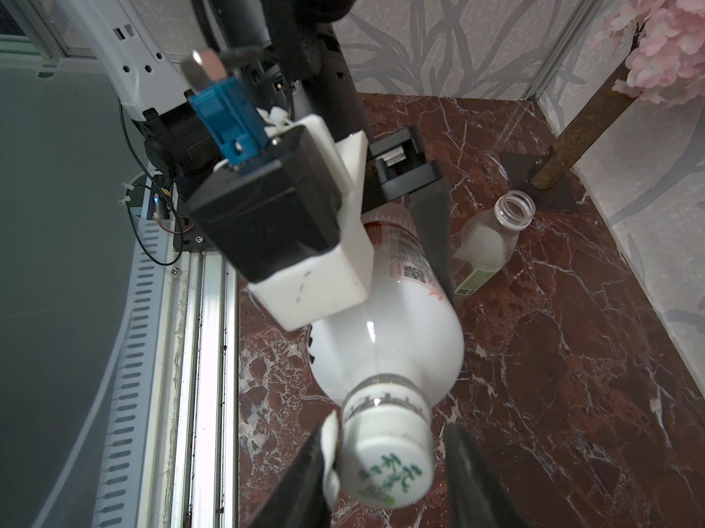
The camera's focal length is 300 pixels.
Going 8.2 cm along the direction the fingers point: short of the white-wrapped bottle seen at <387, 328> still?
no
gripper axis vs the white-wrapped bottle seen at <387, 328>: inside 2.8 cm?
yes
